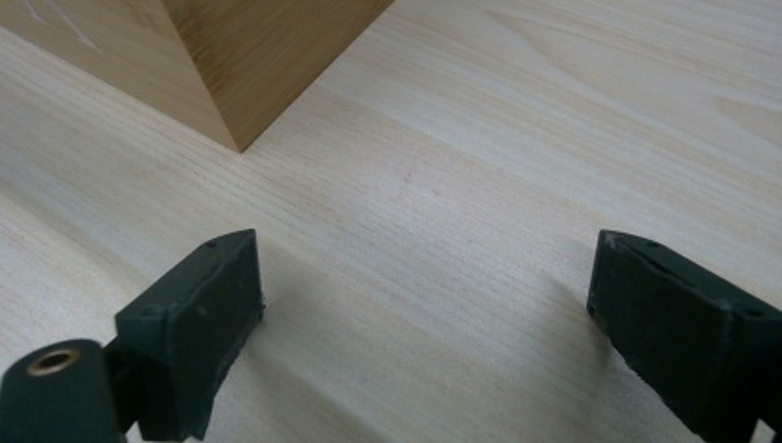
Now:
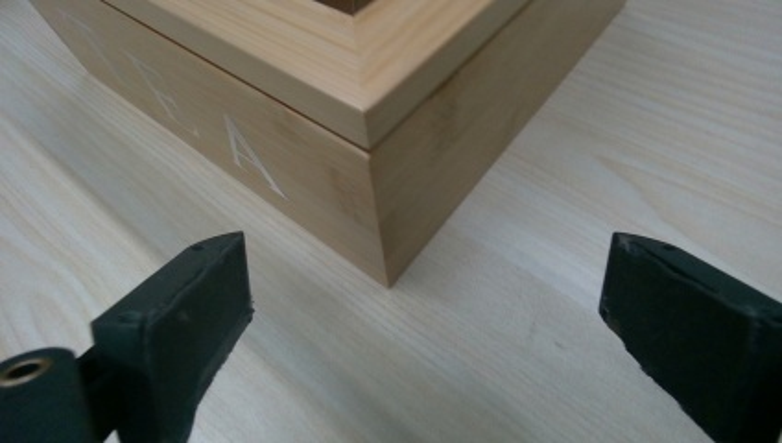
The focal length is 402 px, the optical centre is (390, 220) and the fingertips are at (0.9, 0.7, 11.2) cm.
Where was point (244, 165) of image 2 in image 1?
[43, 17]
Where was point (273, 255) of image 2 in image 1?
[100, 132]
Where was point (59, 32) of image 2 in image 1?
out of view
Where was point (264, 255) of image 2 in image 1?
[88, 132]
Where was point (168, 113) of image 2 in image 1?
out of view
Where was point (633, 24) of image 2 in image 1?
out of view
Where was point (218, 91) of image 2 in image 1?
out of view
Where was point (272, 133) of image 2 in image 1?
out of view
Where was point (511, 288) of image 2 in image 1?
[385, 141]
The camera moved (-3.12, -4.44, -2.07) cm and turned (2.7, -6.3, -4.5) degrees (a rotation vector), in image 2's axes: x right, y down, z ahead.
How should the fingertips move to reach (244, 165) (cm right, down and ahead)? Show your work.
Match in image 1: (43, 17)
Lens distortion: small
With the camera's turn undone = (43, 17) rotated by (-2.7, 6.3, 4.5) degrees = (134, 33)
Shift in y = 33 - 165 = -132 px
Pixels from centre = 33 - 220 = -187 px
Depth = (focal length * move down - pixels from centre * move ahead) / shift = (402 * (-4.44) - (-187) * (-2.07)) / (-132) = (-1784.88 - 387.09) / (-132) = -2171.97 / (-132) = 16.5 cm
Right of the camera = (x - centre x) * depth / focal length = (244 - 390) * 16.5 / 402 = -6.0 cm
Down from the camera = (y - centre y) * depth / focal length = (165 - 220) * 16.5 / 402 = -2.3 cm
From the fingertips = (right, down, depth) - fingertips = (-6.0, -2.3, 16.5) - (0.9, 0.7, 11.2) = (-6.9, -3.0, 5.3) cm
Would closing now pinch that exact spot? no
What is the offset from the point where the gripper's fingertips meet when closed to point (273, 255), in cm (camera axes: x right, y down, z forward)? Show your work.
Match in image 1: (100, 132)
Lens distortion: small
With the camera's turn undone = (100, 132) rotated by (-2.7, 6.3, 4.5) degrees = (171, 138)
Shift in y = 138 - 255 = -117 px
Pixels from centre = 138 - 220 = -82 px
Depth = (focal length * move down - pixels from centre * move ahead) / shift = (402 * (-4.44) - (-82) * (-2.07)) / (-117) = (-1784.88 - 169.74) / (-117) = -1954.62 / (-117) = 16.7 cm
Right of the camera = (x - centre x) * depth / focal length = (273 - 390) * 16.7 / 402 = -4.9 cm
Down from the camera = (y - centre y) * depth / focal length = (255 - 220) * 16.7 / 402 = 1.5 cm
From the fingertips = (right, down, depth) - fingertips = (-4.9, 1.5, 16.7) - (0.9, 0.7, 11.2) = (-5.8, 0.8, 5.5) cm
Would closing now pinch that exact spot? no
